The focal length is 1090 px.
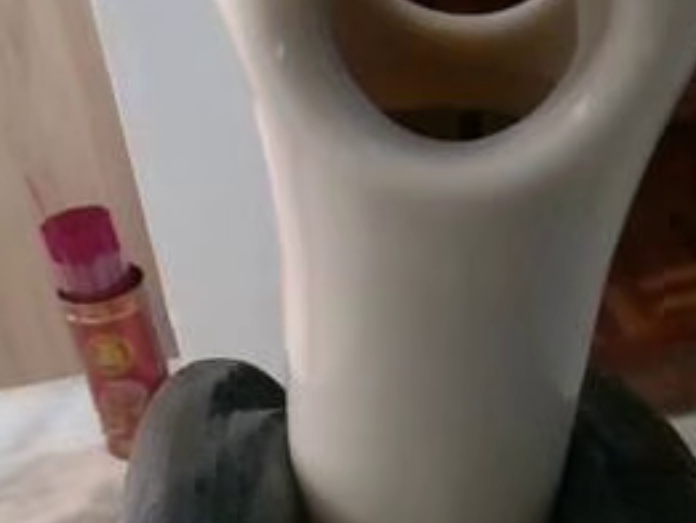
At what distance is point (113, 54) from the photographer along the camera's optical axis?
842mm

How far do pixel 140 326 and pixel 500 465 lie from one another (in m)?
1.18

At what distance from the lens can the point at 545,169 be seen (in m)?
0.06

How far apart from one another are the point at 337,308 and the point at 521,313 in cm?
1.1

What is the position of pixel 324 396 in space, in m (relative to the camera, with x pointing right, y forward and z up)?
(-0.002, 0.072, -0.009)

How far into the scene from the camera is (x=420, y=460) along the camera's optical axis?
0.234ft

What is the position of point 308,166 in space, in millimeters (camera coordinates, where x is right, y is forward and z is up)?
(-2, 63, 5)

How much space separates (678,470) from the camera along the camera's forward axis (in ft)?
0.25

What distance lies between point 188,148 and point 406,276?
2.732ft

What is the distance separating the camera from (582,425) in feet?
0.27

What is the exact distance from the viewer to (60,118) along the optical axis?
1.30m

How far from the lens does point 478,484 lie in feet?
0.24

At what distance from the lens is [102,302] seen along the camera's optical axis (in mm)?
1195

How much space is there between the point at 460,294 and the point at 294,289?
0.01 meters

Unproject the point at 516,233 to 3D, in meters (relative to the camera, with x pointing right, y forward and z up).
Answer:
(0.009, 0.062, 0.001)

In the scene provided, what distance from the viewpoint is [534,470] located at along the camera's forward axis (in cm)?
7.5
